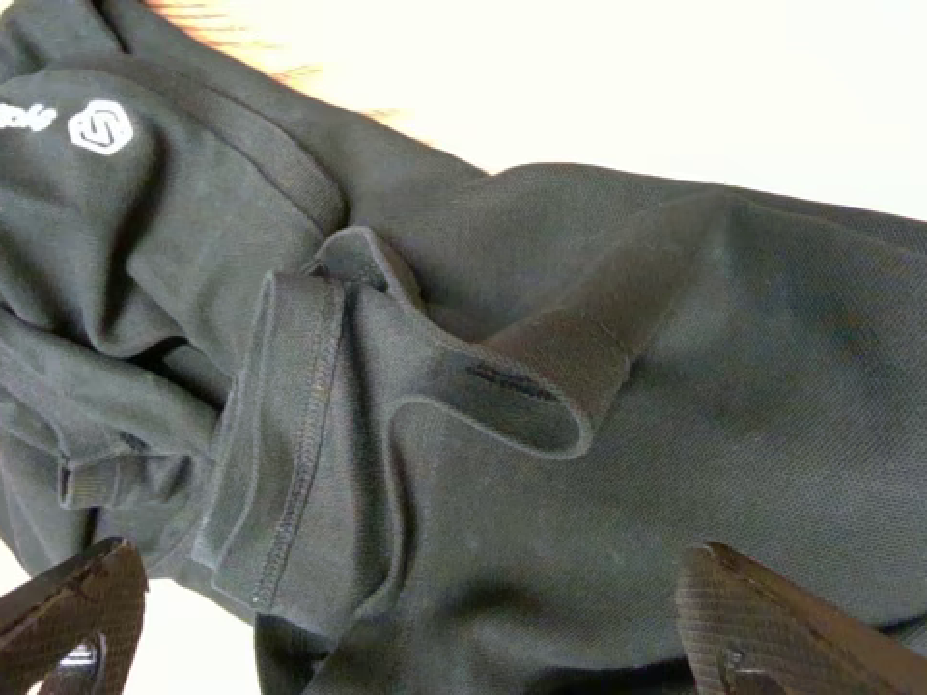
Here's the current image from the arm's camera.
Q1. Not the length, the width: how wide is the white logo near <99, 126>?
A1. 17 mm

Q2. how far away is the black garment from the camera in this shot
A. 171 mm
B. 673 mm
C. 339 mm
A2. A

